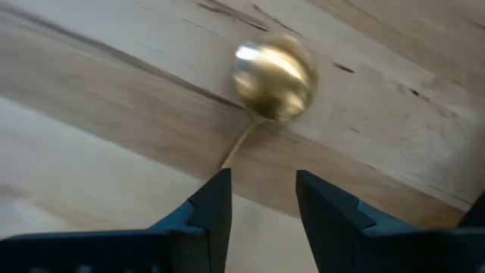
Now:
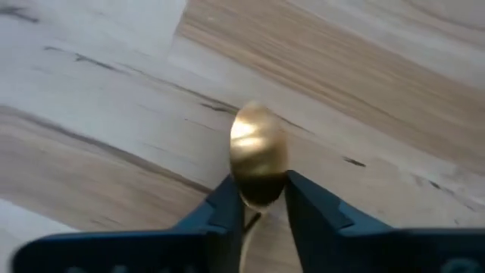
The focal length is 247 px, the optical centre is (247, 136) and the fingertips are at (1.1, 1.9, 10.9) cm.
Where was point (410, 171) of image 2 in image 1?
[393, 79]
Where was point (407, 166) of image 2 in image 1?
[391, 73]
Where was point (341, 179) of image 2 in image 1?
[330, 84]
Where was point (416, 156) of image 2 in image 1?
[400, 64]
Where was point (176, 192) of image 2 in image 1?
[174, 94]
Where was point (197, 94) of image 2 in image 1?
out of view
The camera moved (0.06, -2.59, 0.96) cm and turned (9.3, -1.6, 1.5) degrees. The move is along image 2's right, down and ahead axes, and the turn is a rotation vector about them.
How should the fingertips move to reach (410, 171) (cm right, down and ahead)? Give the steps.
Match in image 1: (393, 79)
Lens distortion: small
With the camera's turn undone = (393, 79) rotated by (-9.3, 1.6, -1.5) degrees = (398, 116)
Disparity in y = 116 - 171 = -55 px
Pixels from centre = 116 - 136 = -20 px
Depth = (focal length · move down - pixels from centre · move ahead) / disparity = (247 · (-2.59) - (-20) · 0.96) / (-55) = (-639.73 - (-19.2)) / (-55) = -620.53 / (-55) = 11.3 cm
Right of the camera = (x - centre x) · depth / focal length = (410 - 247) · 11.3 / 247 = 7.5 cm
Down from the camera = (y - centre y) · depth / focal length = (171 - 136) · 11.3 / 247 = 1.6 cm
From the fingertips = (right, down, depth) - fingertips = (7.5, 1.6, 11.3) - (1.1, 1.9, 10.9) = (6.4, -0.3, 0.4) cm
Is that point where the fingertips would close? no
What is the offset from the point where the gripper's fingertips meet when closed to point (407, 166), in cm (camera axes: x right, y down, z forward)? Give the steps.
Match in image 1: (391, 73)
Lens distortion: small
With the camera's turn undone = (391, 73) rotated by (-9.3, 1.6, -1.5) degrees = (395, 110)
Disparity in y = 110 - 166 = -56 px
Pixels from centre = 110 - 136 = -26 px
Depth = (focal length · move down - pixels from centre · move ahead) / disparity = (247 · (-2.59) - (-26) · 0.96) / (-56) = (-639.73 - (-24.96)) / (-56) = -614.77 / (-56) = 11.0 cm
Right of the camera = (x - centre x) · depth / focal length = (407 - 247) · 11.0 / 247 = 7.1 cm
Down from the camera = (y - centre y) · depth / focal length = (166 - 136) · 11.0 / 247 = 1.3 cm
From the fingertips = (right, down, depth) - fingertips = (7.1, 1.3, 11.0) - (1.1, 1.9, 10.9) = (6.0, -0.6, 0.1) cm
Is that point where the fingertips would close? no
